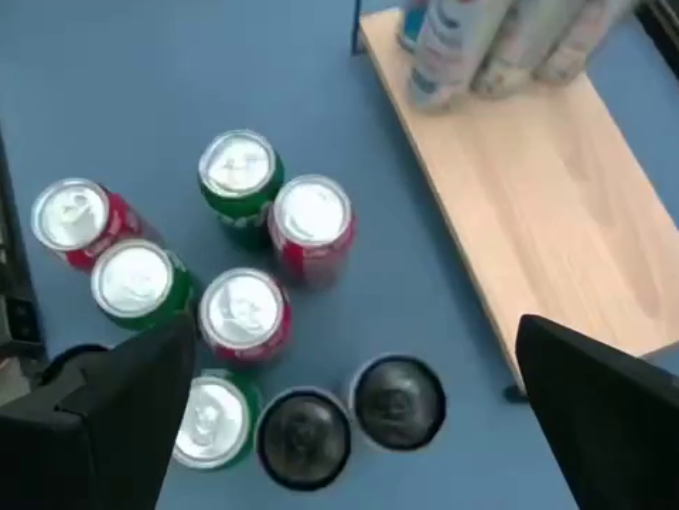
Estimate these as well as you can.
- If the image is cropped to the columns between its left edge and the white can seen at [463, 21]'s center, is the green Sprite can seen at [215, 441]'s center inside the crop?
- Yes.
- Switching this landscape shot to portrait by rotating it 90 degrees to the right, is the green Sprite can seen at [215, 441] below or above the white can seen at [463, 21]?
- Above.
- Viewing this photo on a small screen that starts at the top and scrolls down, which of the white can seen at [463, 21] or the green Sprite can seen at [215, 441] comes into view last?
- The green Sprite can.
